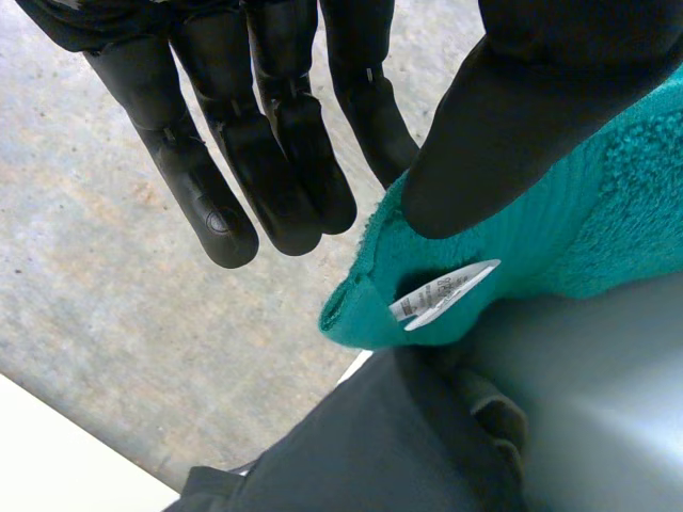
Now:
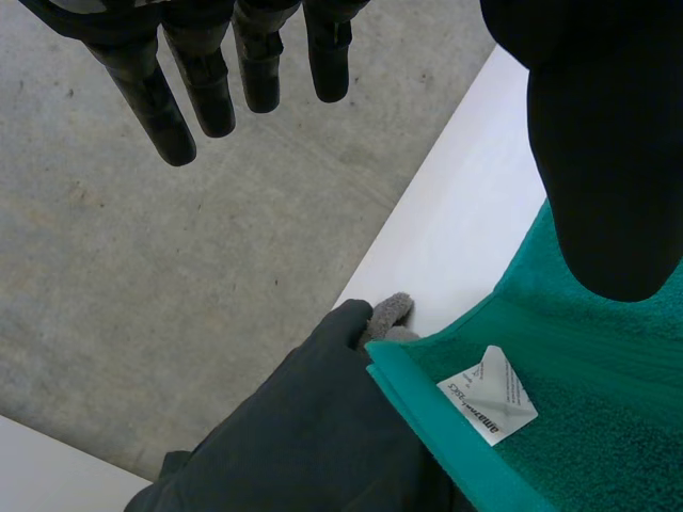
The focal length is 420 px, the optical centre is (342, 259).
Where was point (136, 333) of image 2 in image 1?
[179, 337]
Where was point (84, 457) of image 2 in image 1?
[113, 454]
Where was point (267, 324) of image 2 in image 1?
[307, 345]
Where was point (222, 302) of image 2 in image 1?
[266, 317]
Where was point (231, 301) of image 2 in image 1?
[275, 317]
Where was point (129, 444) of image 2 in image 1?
[156, 447]
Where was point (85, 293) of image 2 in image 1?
[137, 292]
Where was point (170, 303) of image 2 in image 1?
[216, 311]
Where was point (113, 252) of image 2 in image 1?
[169, 254]
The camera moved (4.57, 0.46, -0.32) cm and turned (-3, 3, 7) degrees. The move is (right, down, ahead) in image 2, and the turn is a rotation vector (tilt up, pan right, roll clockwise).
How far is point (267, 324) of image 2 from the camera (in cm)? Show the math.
In image 1: (307, 345)
Lens distortion: small
With the camera's turn undone = (307, 345) rotated by (3, -3, -7) degrees = (295, 328)
Disparity in x = 295 − 267 = 28 px
Pixels from centre = 295 − 342 = -47 px
Depth = (focal length × move right − pixels from centre × move ahead) ÷ disparity = (420 × 4.57 − (-47) × (-0.32)) ÷ 28 = (1919.4 − 15.04) ÷ 28 = 1904.36 ÷ 28 = 68.0 cm
